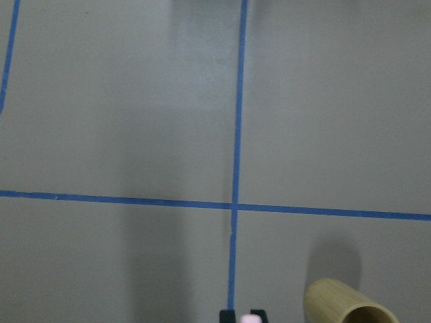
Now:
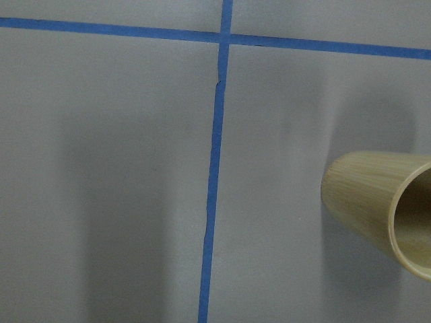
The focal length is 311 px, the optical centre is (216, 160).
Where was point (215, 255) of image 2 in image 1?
out of view
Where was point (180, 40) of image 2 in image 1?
[206, 208]
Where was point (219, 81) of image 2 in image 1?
[232, 233]
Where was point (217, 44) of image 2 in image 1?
[230, 210]
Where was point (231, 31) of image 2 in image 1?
[238, 202]
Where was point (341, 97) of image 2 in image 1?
[311, 242]
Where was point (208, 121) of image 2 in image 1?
[225, 260]
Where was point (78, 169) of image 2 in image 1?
[138, 295]
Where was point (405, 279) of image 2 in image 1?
out of view
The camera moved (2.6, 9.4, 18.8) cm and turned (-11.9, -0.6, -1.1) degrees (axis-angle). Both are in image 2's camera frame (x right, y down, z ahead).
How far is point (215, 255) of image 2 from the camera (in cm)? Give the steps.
In image 1: out of view, so can't triangulate
Depth by eye ≈ 33.2 cm
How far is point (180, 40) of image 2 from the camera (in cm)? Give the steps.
In image 1: (206, 208)
Lens distortion: small
Without the rotation = (206, 208) rotated by (11.9, 0.6, 1.1) degrees = (209, 143)
Shift in y = 143 - 40 = 103 px
Pixels from centre = 143 - 160 = -17 px
Depth = (focal length × move down - pixels from centre × move ahead) / shift = (311 × 9.4 - (-17) × 18.8) / 103 = (2923.4 - (-319.6)) / 103 = 3243 / 103 = 31.5 cm
